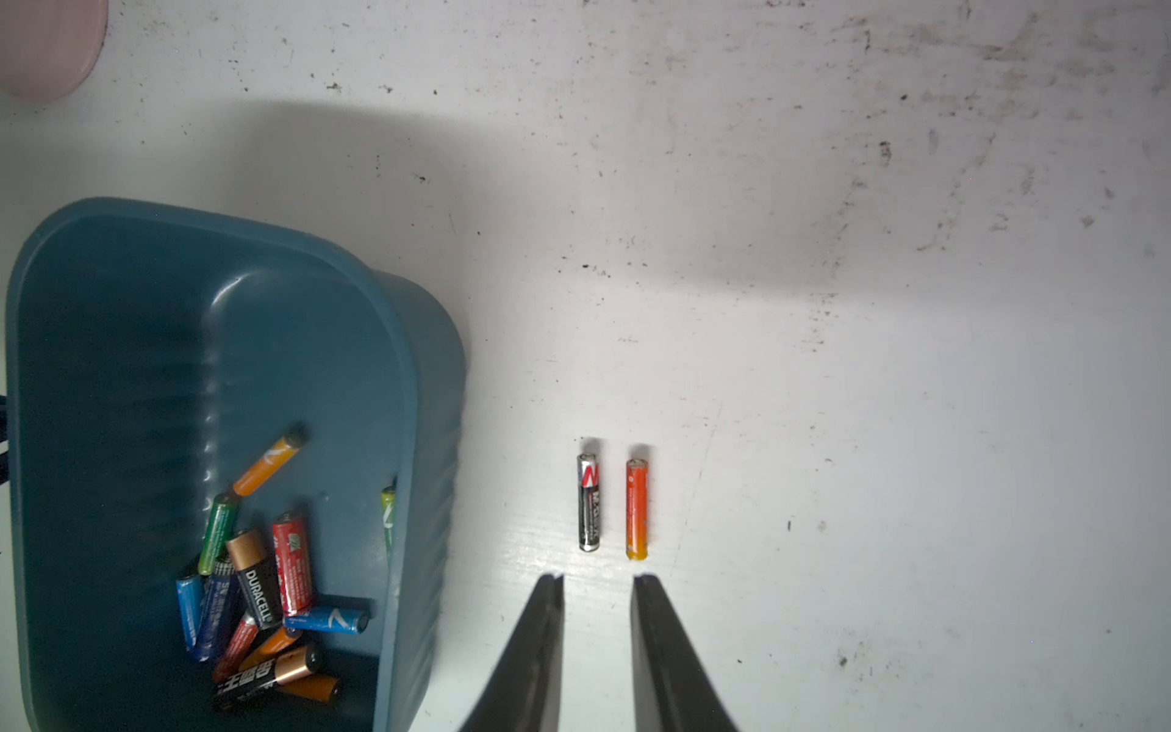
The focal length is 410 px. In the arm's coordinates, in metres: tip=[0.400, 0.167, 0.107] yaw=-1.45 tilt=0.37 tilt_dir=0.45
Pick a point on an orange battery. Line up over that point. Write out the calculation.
Orange battery: at (636, 511)
Spot straight below the gripper: (614, 456)
Gap right in the image ≈ 0.010 m
Gap up in the image ≈ -0.021 m
Image right, in the arm's axes = (cos(yaw), sin(yaw)) = (cos(-1.45), sin(-1.45)) = (0.121, -0.993)
Image up, in the arm's axes = (-sin(yaw), cos(yaw)) = (0.993, 0.121)
Move = gap right · image right + gap up · image up = 0.010 · (0.121, -0.993) + (-0.021) · (0.993, 0.121) = (-0.020, -0.012) m
Goal = tip + move = (0.400, 0.167) + (-0.020, -0.012) = (0.380, 0.155) m
Length of the move = √((-0.020)² + (-0.012)²) = 0.023 m
Lined up before moving (within 0.02 m)? 0.023 ≥ 0.02, so no
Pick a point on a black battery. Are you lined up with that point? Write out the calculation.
Black battery: at (590, 501)
Spot straight below the gripper: (614, 456)
Gap right in the image ≈ -0.010 m
Gap up in the image ≈ -0.019 m
Image right, in the arm's axes = (cos(yaw), sin(yaw)) = (cos(-1.45), sin(-1.45)) = (0.121, -0.993)
Image up, in the arm's axes = (-sin(yaw), cos(yaw)) = (0.993, 0.121)
Move = gap right · image right + gap up · image up = -0.010 · (0.121, -0.993) + (-0.019) · (0.993, 0.121) = (-0.020, 0.008) m
Goal = tip + move = (0.400, 0.167) + (-0.020, 0.008) = (0.380, 0.175) m
Length of the move = √((-0.020)² + 0.008²) = 0.022 m
Lined up (within 0.02 m)? 0.022 ≥ 0.02, so no
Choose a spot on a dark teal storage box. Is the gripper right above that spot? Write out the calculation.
Dark teal storage box: at (125, 318)
Spot straight below the gripper: (614, 456)
Gap right in the image ≈ -0.215 m
Gap up in the image ≈ 0.058 m
Image right, in the arm's axes = (cos(yaw), sin(yaw)) = (cos(-1.45), sin(-1.45)) = (0.121, -0.993)
Image up, in the arm's axes = (-sin(yaw), cos(yaw)) = (0.993, 0.121)
Move = gap right · image right + gap up · image up = -0.215 · (0.121, -0.993) + 0.058 · (0.993, 0.121) = (0.032, 0.221) m
Goal = tip + move = (0.400, 0.167) + (0.032, 0.221) = (0.432, 0.388) m
Length of the move = √(0.032² + 0.221²) = 0.223 m
Lined up (within 0.02 m)? 0.223 ≥ 0.02, so no
